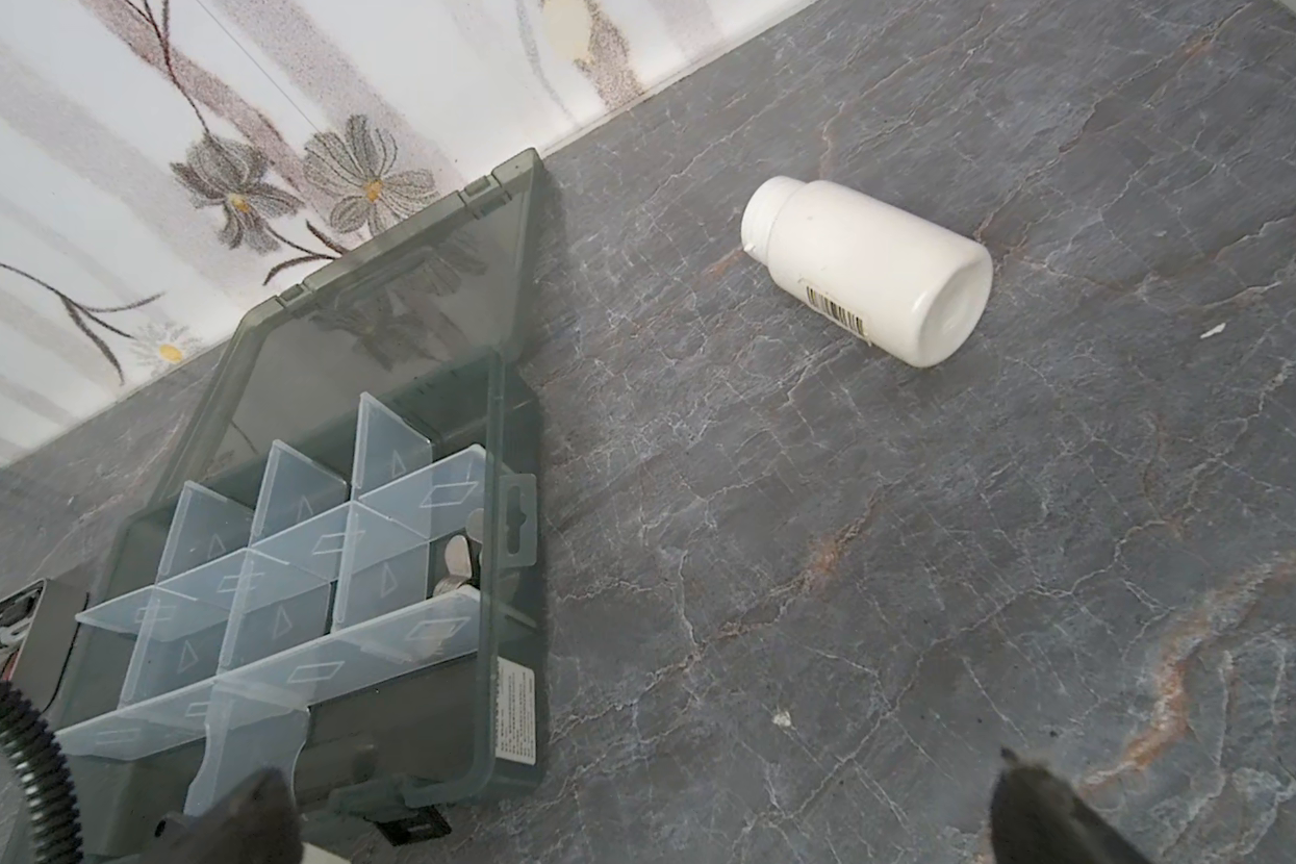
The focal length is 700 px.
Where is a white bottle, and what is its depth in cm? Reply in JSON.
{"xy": [863, 260], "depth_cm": 27.9}
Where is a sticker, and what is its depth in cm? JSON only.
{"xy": [516, 681], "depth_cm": 28.9}
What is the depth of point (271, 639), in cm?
36.1
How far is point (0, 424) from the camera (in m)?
0.733
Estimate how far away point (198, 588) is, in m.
0.396
